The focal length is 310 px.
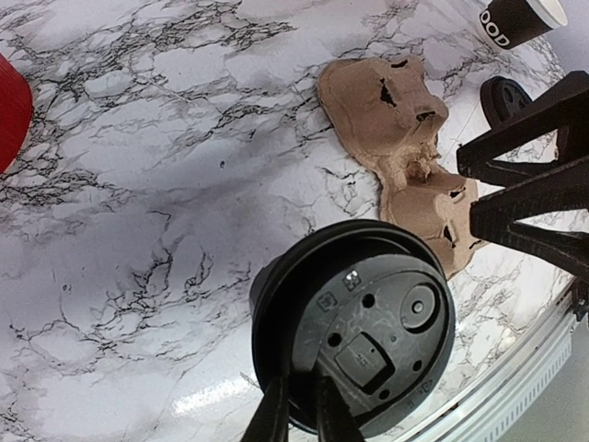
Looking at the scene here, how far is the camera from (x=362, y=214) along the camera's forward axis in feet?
0.78

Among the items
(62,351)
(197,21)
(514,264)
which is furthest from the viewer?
(514,264)

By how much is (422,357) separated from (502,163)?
96 mm

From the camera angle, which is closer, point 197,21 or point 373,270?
point 373,270

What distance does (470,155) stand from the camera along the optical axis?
0.12 m

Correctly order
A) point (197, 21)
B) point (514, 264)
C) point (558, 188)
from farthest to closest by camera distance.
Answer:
point (514, 264) → point (197, 21) → point (558, 188)

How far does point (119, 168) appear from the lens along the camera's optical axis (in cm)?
19.1

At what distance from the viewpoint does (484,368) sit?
0.27m

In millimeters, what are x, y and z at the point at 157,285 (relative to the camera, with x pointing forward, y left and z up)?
(193, 96, -40)

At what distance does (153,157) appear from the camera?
0.20 metres

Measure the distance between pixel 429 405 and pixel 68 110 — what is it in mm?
401

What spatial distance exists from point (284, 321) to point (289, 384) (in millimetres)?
21

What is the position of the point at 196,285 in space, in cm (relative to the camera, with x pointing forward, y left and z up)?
(20.0, 7.0, -4.0)

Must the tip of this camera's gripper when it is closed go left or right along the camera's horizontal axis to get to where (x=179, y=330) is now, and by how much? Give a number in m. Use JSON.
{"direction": "left", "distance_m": 0.084}

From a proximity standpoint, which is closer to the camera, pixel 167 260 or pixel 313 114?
pixel 167 260

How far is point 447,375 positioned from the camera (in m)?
0.25

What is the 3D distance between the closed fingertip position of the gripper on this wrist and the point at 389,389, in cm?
3.5

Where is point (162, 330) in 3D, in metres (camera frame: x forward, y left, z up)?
(0.191, 0.094, -0.070)

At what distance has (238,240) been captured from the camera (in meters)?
0.21

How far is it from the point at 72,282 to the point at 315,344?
0.18 metres

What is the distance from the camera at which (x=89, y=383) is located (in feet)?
0.56

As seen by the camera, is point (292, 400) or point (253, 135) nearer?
point (292, 400)

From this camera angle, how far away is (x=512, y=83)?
28.7cm

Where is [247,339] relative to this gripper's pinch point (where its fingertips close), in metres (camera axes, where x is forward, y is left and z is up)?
(0.114, 0.038, -0.026)

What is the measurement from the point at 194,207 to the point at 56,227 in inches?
4.16

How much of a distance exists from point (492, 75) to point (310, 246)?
37.8cm

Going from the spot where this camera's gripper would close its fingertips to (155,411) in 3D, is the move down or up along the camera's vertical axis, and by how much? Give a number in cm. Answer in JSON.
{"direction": "down", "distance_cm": 8.1}
